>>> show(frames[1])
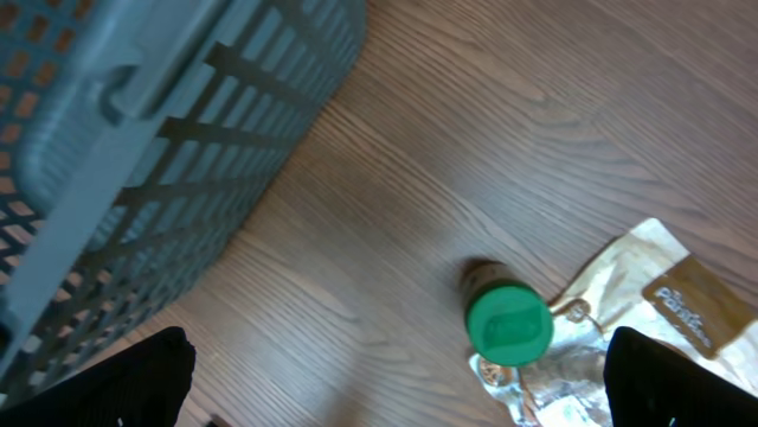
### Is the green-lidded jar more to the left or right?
right

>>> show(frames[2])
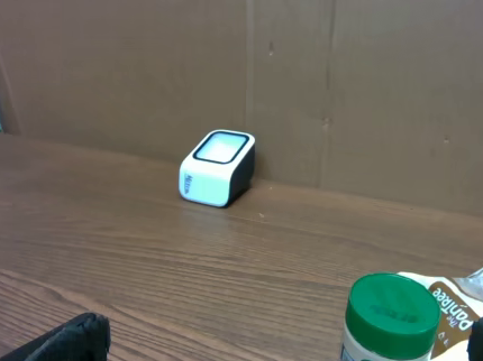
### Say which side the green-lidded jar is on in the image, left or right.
right

